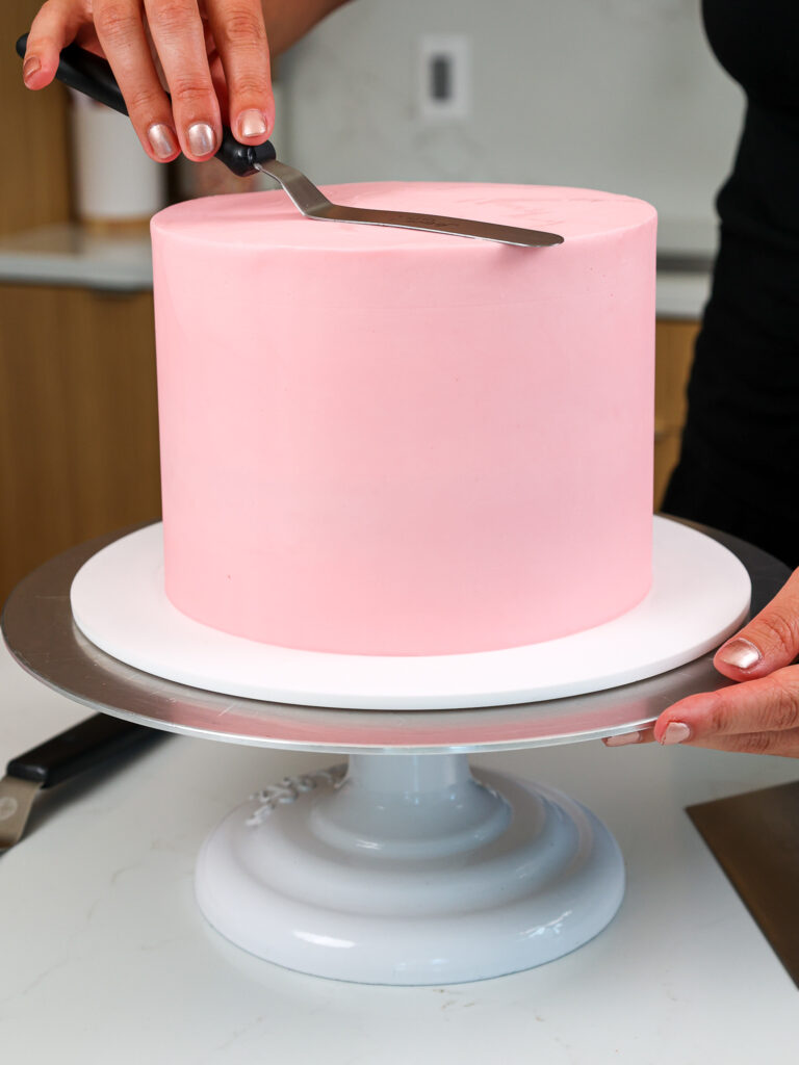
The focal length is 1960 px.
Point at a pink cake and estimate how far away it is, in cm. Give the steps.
Position in the image: (404, 417)
Edge pixels: (161, 417), (651, 417)
Apparent size = 651 - 161 = 490 px
Real size ~ 19.4 cm
Depth = focal length * real size / apparent size = 1960 * 19.4 / 490 = 77.6 cm
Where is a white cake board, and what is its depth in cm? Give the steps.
Position in the image: (416, 682)
Edge pixels: (92, 640), (742, 619)
Apparent size = sqrt((742 - 92)**2 + (640 - 619)**2) = 650 px
Real size ~ 26.1 cm
Depth = focal length * real size / apparent size = 1960 * 26.1 / 650 = 78.7 cm
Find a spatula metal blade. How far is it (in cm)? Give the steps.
Position in the image: (395, 218)
Edge pixels: (257, 167), (562, 241)
Apparent size = sqrt((562 - 257)**2 + (241 - 167)**2) = 314 px
Real size ~ 12.4 cm
Depth = focal length * real size / apparent size = 1960 * 12.4 / 314 = 77.4 cm
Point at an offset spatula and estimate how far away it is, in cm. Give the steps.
Position in the image: (290, 179)
Edge pixels: (17, 51), (559, 242)
Apparent size = sqrt((559 - 17)**2 + (242 - 51)**2) = 575 px
Real size ~ 23.9 cm
Depth = focal length * real size / apparent size = 1960 * 23.9 / 575 = 81.5 cm
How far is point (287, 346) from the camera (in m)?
0.760
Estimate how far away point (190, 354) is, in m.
0.794
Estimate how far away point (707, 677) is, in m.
0.780
